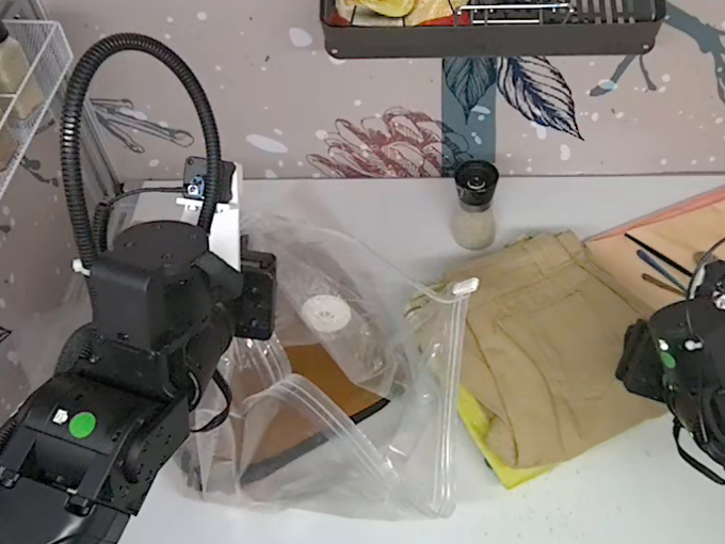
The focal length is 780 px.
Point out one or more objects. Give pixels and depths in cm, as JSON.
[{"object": "black lid pepper grinder", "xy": [476, 178], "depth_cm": 107.8}]
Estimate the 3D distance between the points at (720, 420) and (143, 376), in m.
0.426
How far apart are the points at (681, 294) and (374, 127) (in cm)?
52.9
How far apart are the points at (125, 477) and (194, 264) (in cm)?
13.0
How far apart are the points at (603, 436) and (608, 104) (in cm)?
54.6
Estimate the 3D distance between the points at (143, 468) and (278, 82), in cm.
80.2
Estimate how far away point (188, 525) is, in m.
0.883
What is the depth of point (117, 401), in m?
0.462
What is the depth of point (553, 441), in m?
0.862
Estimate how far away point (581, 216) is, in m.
1.191
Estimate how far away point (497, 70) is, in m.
1.159
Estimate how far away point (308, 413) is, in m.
0.712
